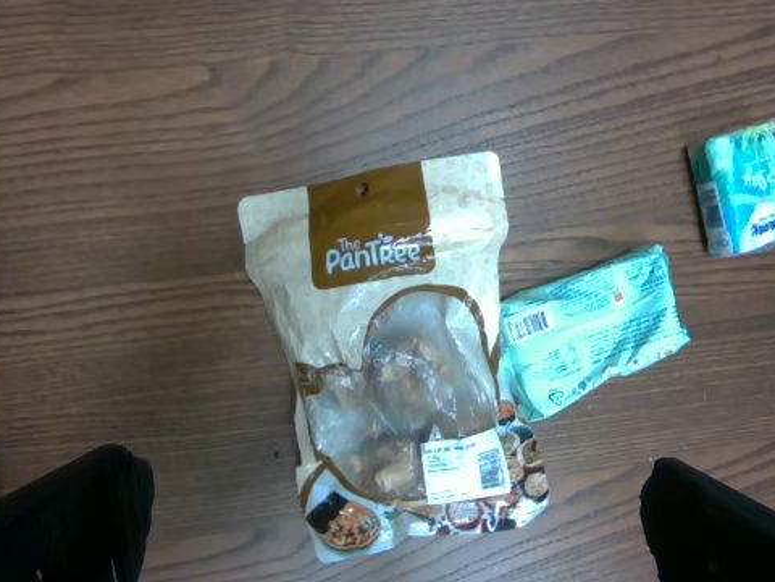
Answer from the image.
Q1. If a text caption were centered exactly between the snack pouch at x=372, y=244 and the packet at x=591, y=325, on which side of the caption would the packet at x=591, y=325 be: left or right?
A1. right

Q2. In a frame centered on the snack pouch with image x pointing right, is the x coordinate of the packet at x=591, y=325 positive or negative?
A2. positive

